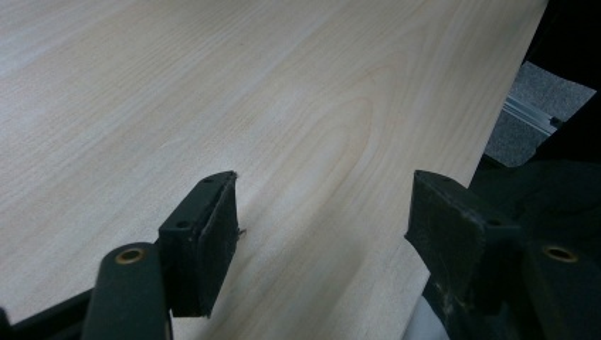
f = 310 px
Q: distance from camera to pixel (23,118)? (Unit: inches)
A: 4.8 inches
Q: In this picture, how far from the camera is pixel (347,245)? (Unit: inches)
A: 4.8 inches
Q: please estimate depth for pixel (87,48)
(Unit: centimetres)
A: 14.3 centimetres
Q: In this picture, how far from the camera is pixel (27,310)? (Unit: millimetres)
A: 95 millimetres
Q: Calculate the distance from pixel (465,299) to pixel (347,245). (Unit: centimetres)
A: 5.6 centimetres
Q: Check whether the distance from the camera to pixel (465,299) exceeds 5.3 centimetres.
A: Yes
